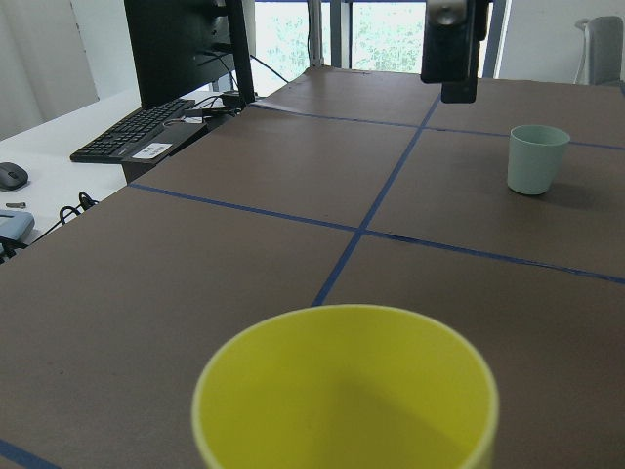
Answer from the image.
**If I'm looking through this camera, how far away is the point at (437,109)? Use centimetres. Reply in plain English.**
I'd say 97.8 cm.

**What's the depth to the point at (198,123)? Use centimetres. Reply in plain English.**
Roughly 104.6 cm.

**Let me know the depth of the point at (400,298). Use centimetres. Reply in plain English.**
Roughly 48.8 cm from the viewpoint.

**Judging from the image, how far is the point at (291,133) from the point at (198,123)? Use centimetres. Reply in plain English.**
Roughly 27.5 cm.

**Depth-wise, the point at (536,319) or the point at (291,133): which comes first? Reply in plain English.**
The point at (536,319) is nearer.

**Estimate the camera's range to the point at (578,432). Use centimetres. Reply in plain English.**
It's 35.4 cm away.

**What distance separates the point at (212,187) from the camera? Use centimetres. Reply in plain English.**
About 71.6 cm.

